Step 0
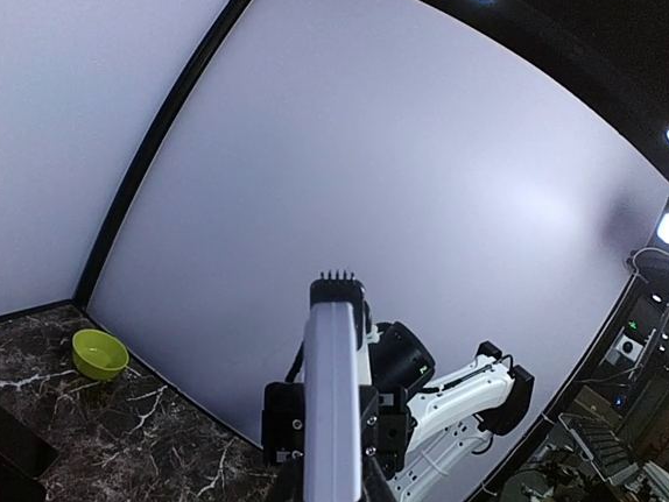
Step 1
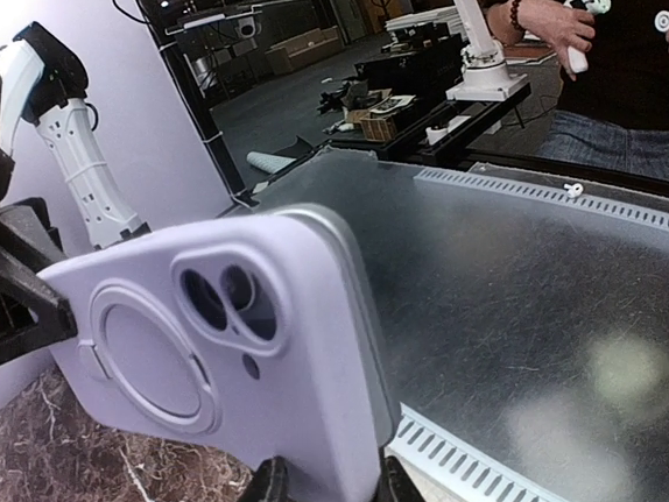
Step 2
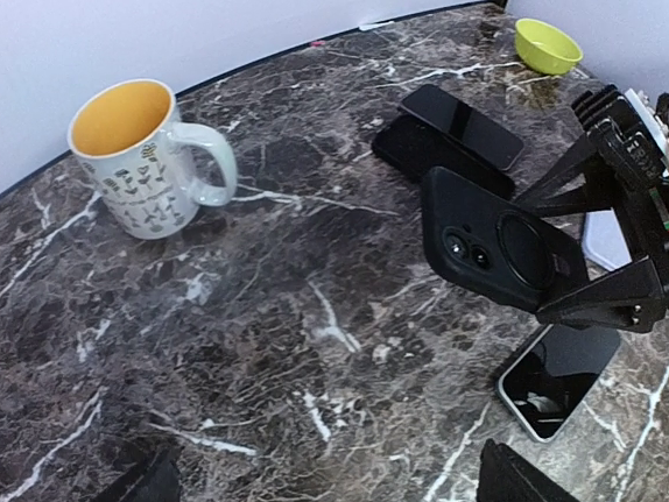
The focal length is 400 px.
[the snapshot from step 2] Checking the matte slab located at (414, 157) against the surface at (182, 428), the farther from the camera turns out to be the matte slab located at (414, 157).
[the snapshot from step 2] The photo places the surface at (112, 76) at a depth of 38.5cm.
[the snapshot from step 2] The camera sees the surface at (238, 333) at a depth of 30.5cm.
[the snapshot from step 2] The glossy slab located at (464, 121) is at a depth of 43.0cm.
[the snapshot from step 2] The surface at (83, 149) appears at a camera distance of 25.3cm.
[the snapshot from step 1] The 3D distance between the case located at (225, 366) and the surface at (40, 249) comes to 11.3cm.
